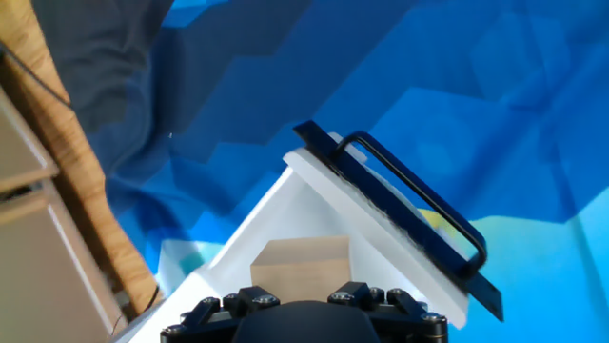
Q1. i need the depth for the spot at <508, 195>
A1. 43.5 centimeters

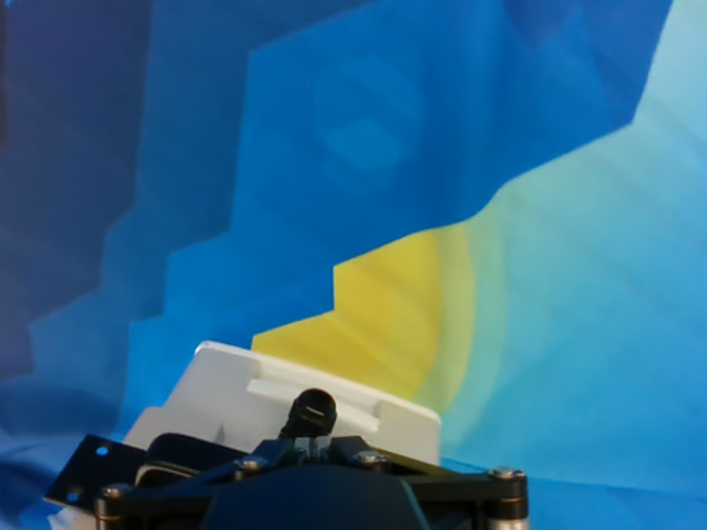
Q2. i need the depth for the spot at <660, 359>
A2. 40.4 centimeters

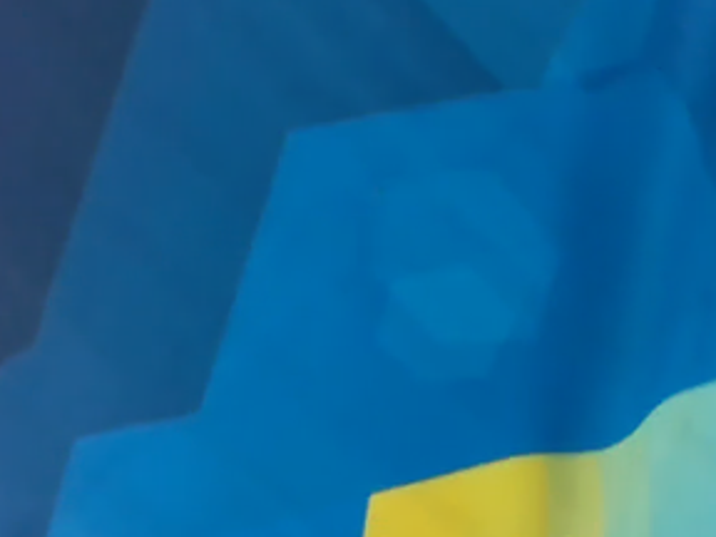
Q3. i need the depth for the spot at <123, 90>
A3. 37.6 centimeters

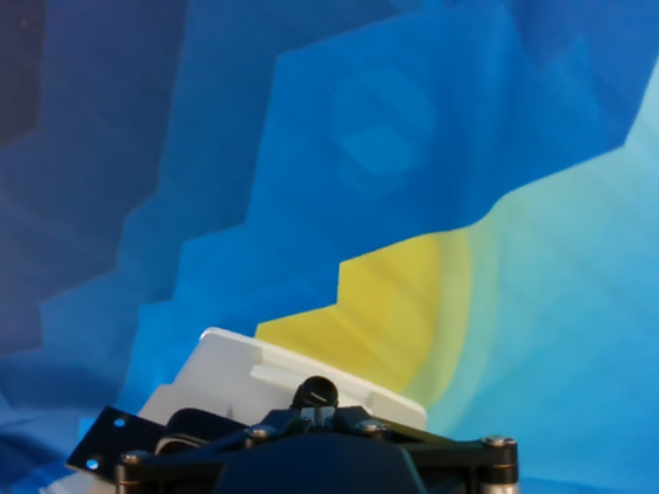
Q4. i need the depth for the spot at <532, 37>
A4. 33.1 centimeters

